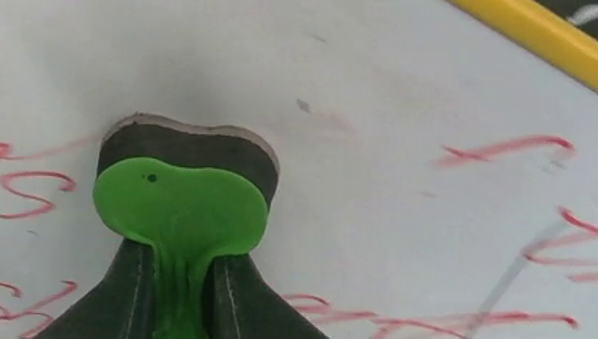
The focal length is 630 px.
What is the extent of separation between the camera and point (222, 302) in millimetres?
98

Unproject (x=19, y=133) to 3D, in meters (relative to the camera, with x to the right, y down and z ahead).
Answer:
(-0.063, -0.008, 0.134)

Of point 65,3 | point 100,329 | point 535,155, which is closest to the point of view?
point 100,329

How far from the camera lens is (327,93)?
121mm

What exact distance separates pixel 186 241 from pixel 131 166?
0.063ft

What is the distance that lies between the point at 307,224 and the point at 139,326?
0.224ft

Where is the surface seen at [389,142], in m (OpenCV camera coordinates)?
(0.017, -0.006, 0.130)

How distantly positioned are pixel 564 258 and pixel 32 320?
0.159 meters

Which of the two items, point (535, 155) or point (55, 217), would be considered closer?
point (535, 155)

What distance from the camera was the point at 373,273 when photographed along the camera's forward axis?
0.533 feet

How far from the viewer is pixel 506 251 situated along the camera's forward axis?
0.498 feet

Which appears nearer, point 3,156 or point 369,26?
point 369,26

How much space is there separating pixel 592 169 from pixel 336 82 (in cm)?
5.5

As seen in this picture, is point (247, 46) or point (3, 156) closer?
point (247, 46)

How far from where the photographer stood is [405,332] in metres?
0.181

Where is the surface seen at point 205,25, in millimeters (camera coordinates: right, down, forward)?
(-17, -26, 109)

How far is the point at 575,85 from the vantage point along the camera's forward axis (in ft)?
0.394

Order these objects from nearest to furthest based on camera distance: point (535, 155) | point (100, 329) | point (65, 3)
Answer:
1. point (100, 329)
2. point (65, 3)
3. point (535, 155)

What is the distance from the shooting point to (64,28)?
0.111 meters

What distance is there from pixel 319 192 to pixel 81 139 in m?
0.054

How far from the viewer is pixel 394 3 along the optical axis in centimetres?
10.8

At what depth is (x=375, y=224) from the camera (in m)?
0.149

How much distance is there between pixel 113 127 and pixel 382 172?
5.8 centimetres
